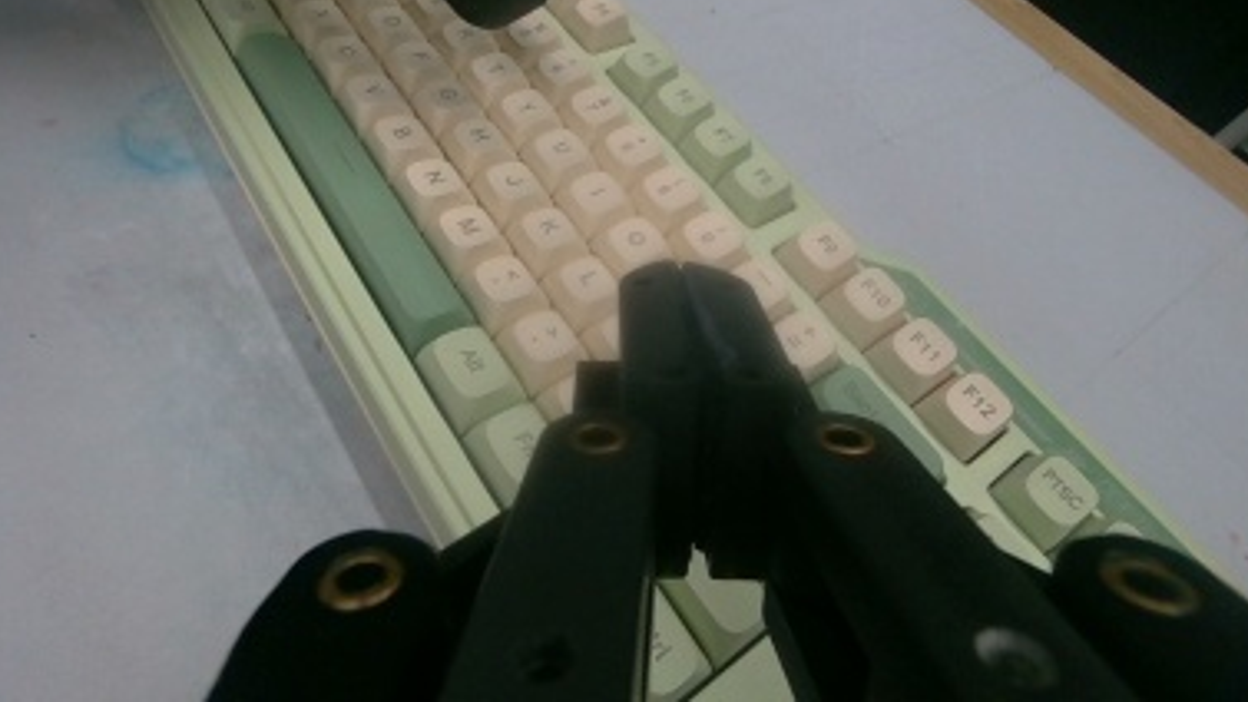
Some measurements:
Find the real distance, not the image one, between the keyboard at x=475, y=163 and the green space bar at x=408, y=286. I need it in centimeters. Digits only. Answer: 4.6
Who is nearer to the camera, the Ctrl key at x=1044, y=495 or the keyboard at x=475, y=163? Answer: Ctrl key
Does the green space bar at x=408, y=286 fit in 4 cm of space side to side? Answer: yep
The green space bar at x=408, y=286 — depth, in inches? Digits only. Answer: 6.8
